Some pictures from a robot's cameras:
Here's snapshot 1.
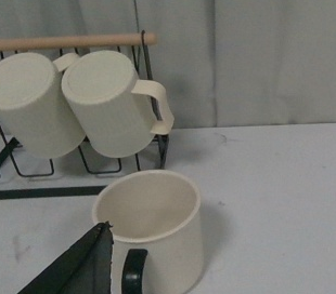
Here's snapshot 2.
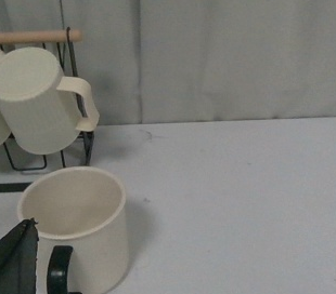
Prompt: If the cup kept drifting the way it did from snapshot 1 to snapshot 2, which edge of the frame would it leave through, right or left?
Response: left

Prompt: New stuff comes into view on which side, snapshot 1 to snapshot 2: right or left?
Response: right

